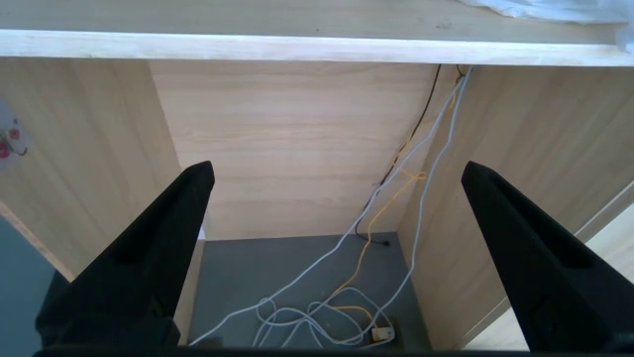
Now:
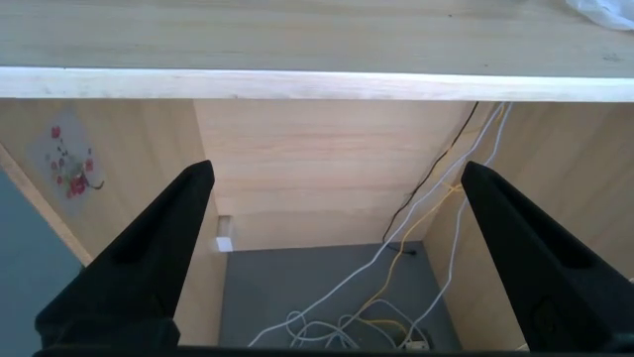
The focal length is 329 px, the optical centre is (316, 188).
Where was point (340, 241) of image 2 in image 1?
[314, 231]
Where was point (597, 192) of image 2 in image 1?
[529, 174]
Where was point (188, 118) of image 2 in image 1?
[148, 106]
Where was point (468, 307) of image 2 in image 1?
[431, 294]
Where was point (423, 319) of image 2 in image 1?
[389, 306]
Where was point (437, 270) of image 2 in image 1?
[407, 259]
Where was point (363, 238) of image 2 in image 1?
[336, 228]
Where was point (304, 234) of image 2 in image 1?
[277, 223]
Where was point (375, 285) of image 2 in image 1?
[346, 273]
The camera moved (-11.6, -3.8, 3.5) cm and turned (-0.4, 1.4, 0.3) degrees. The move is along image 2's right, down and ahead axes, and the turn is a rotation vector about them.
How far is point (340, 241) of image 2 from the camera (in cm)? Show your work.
Same point in image 1: (314, 231)
Lens distortion: small
With the camera's turn undone = (314, 231) rotated by (0.4, -1.4, -0.3) degrees = (306, 229)
Disparity in x = 306 - 340 = -34 px
Pixels from centre = 306 - 316 = -10 px
Depth = (focal length * move right - pixels from centre * move ahead) / disparity = (329 * (-11.6) - (-10) * 3.5) / (-34) = (-3816.4 - (-35)) / (-34) = -3781.4 / (-34) = 111.2 cm
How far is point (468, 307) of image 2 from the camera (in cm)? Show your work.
Same point in image 1: (431, 294)
Lens distortion: small
With the camera's turn undone = (431, 294) rotated by (0.4, -1.4, -0.3) degrees = (422, 290)
Disparity in x = 422 - 468 = -46 px
Pixels from centre = 422 - 316 = 106 px
Depth = (focal length * move right - pixels from centre * move ahead) / disparity = (329 * (-11.6) - 106 * 3.5) / (-46) = (-3816.4 - 371) / (-46) = -4187.4 / (-46) = 91.0 cm
